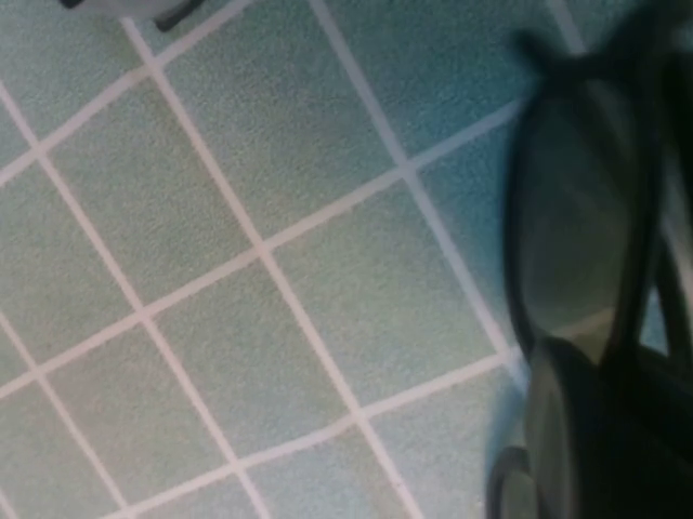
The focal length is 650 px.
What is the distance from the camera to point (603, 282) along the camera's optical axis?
0.14m

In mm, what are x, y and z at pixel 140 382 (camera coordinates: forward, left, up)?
(176, 53, -31)

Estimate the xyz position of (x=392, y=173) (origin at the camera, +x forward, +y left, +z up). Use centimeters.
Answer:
(14.3, -1.2, 2.1)

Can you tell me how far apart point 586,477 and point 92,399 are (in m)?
0.14

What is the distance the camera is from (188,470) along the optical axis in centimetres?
18.0

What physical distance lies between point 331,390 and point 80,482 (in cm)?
8.5

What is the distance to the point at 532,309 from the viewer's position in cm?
14.4

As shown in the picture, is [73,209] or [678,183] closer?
[678,183]

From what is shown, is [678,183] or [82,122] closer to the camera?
[678,183]

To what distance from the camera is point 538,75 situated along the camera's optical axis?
131mm

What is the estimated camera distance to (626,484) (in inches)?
2.79

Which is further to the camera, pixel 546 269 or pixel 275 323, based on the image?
pixel 275 323

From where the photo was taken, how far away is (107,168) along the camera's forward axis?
0.526ft

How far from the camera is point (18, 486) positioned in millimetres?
197

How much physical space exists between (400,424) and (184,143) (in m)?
0.09

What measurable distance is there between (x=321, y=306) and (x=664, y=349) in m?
0.07

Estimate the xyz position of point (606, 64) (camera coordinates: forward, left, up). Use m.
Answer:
(0.127, -0.052, 0.039)

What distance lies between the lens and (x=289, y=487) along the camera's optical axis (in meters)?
0.17

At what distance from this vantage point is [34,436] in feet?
0.62

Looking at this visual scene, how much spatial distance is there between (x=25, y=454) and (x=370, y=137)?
0.14 m
